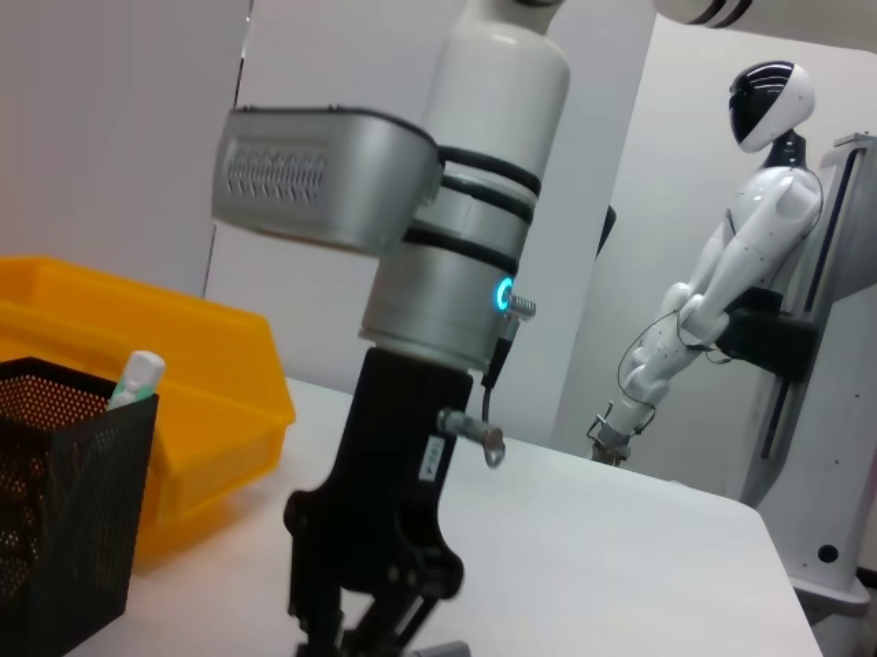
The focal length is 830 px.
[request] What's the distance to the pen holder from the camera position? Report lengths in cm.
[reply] around 33.1 cm
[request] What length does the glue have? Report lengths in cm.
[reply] around 2.4 cm
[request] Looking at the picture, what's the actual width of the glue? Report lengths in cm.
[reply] around 1.5 cm
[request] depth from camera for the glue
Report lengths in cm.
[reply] around 36.3 cm
